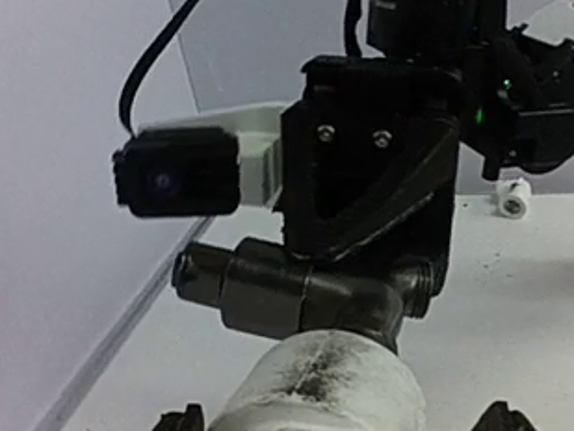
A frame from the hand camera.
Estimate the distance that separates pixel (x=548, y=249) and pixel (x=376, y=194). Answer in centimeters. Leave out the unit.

58.5

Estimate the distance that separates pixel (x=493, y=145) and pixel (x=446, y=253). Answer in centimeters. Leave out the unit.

9.9

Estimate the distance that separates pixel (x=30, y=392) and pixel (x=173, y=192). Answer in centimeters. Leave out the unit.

51.4

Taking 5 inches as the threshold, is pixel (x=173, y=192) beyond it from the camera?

Yep.

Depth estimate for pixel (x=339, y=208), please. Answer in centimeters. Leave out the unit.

23.3

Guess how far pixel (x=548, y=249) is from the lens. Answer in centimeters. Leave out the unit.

71.7

